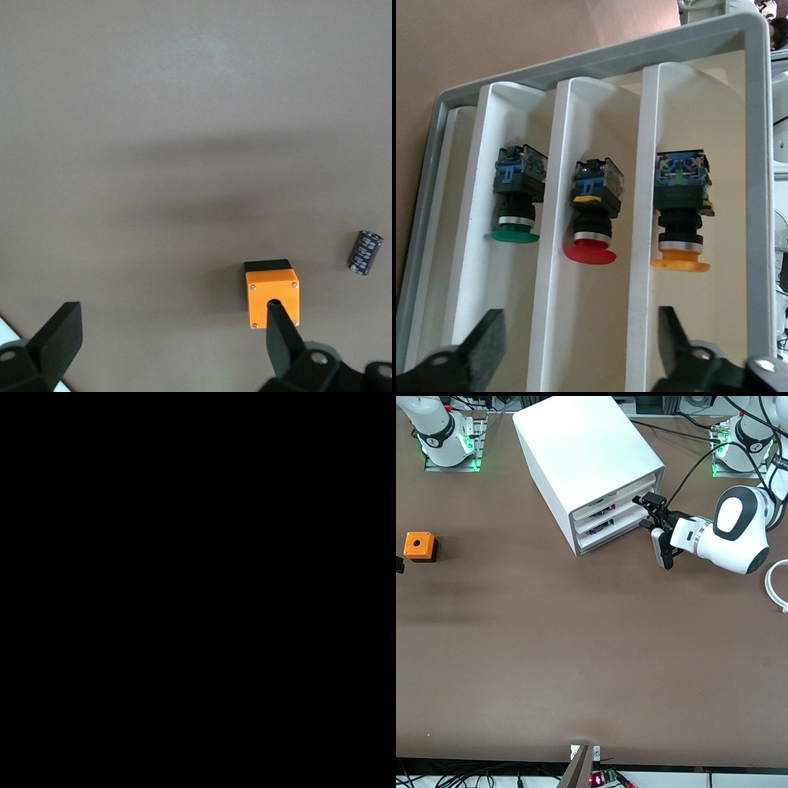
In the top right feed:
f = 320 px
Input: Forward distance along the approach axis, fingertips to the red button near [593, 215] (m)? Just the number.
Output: 0.074
